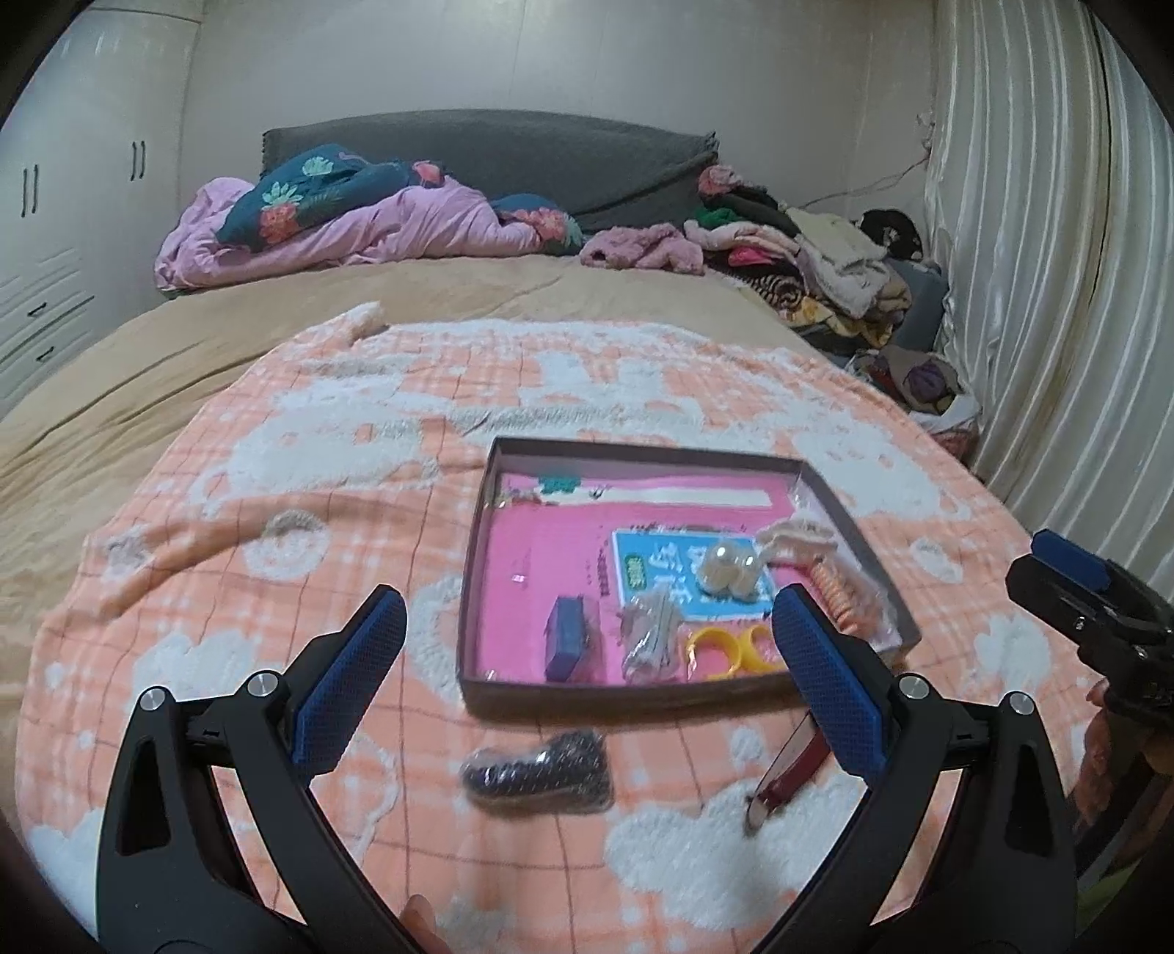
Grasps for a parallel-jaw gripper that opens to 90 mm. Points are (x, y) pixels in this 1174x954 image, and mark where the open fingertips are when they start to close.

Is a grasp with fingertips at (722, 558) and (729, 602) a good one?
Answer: Yes

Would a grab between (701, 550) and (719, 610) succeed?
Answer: Yes

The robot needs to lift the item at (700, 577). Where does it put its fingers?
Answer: [[683, 575], [765, 582]]

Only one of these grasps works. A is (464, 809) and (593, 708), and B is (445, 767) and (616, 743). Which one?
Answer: B

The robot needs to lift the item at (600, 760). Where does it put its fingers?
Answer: [[451, 792], [619, 753]]

